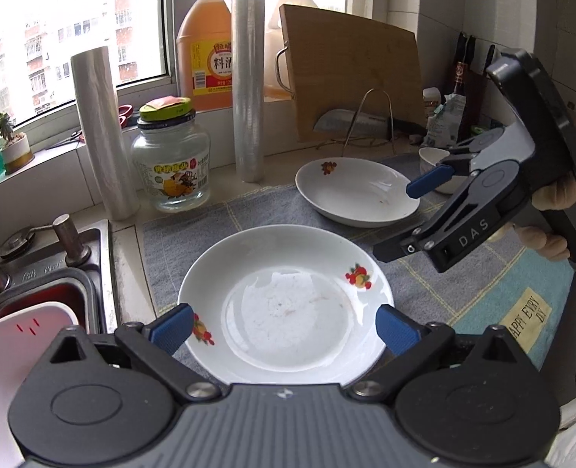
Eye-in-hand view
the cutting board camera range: 455 millimetres
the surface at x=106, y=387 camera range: 53 millimetres
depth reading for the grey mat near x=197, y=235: 341 millimetres
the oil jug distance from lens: 382 millimetres
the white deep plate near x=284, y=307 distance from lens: 259 millimetres
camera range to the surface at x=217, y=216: 372 millimetres
